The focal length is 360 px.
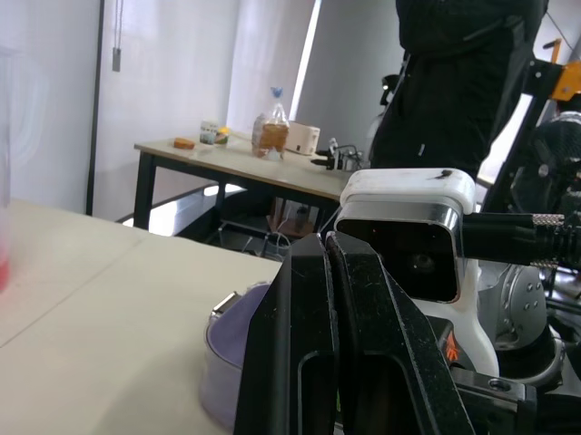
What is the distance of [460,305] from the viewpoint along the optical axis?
0.454 ft

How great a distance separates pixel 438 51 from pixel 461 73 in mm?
80

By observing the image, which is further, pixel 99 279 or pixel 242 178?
pixel 242 178

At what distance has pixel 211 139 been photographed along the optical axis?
1.472 metres

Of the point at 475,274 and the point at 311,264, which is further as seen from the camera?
the point at 475,274

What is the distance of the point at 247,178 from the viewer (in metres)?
1.189

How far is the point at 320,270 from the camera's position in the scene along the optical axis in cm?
7.2

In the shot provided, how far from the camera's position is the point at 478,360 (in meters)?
0.141

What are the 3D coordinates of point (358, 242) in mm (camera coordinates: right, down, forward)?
(15, 6, 83)

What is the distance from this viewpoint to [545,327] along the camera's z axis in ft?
0.793

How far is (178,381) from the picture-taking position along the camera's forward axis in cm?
33.2

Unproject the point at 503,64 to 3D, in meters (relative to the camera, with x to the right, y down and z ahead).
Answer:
(0.510, -0.369, 0.847)

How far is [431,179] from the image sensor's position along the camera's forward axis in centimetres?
12.4

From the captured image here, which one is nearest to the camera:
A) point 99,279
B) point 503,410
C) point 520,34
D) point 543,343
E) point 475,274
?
point 503,410

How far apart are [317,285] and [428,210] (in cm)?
6.5

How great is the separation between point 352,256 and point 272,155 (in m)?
1.443

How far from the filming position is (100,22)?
1.047 m

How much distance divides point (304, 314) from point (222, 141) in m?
1.562

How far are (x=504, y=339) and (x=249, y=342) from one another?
0.230m

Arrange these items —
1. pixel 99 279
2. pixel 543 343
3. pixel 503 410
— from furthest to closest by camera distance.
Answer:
pixel 99 279, pixel 543 343, pixel 503 410

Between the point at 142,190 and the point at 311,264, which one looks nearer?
the point at 311,264

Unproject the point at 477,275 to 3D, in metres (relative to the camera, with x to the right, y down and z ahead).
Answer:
(0.071, 0.022, 0.136)

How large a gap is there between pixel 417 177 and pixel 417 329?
7.8cm
